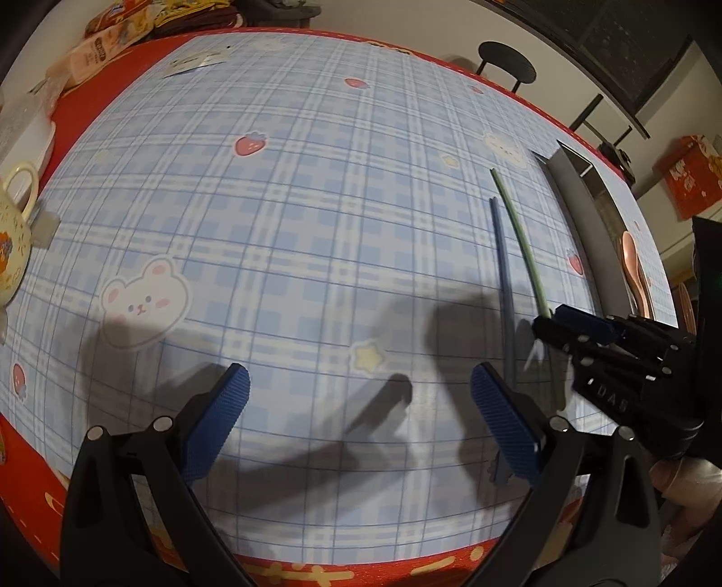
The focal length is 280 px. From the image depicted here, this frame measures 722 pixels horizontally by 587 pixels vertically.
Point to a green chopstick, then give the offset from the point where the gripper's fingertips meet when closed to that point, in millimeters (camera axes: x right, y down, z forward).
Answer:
(519, 226), offset (142, -92, 86)

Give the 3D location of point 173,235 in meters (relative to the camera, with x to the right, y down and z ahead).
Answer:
(-0.119, -0.035, 0.145)

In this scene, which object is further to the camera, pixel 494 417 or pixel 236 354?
pixel 236 354

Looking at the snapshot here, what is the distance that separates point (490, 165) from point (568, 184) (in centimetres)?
12.4

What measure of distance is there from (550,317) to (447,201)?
0.120m

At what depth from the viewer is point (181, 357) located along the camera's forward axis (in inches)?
4.81

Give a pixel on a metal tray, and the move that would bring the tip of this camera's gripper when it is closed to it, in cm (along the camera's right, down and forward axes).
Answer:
[582, 217], offset (25.9, -12.0, 11.0)

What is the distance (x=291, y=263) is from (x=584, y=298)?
269mm

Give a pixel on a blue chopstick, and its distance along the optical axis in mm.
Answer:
(503, 280), 190 mm

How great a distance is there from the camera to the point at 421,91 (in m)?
0.281

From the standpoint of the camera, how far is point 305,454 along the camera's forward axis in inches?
4.73

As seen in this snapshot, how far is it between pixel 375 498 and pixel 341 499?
18 millimetres

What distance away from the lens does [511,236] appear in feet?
0.691

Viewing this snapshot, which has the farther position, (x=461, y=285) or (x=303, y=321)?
(x=461, y=285)

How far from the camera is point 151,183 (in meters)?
0.154

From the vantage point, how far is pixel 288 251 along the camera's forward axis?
0.159 metres

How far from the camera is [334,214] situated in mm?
176

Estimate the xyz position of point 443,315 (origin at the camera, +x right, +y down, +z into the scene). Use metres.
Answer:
(0.051, 0.016, 0.167)

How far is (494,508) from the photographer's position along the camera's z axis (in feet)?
0.406

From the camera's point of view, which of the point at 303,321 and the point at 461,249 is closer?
the point at 303,321
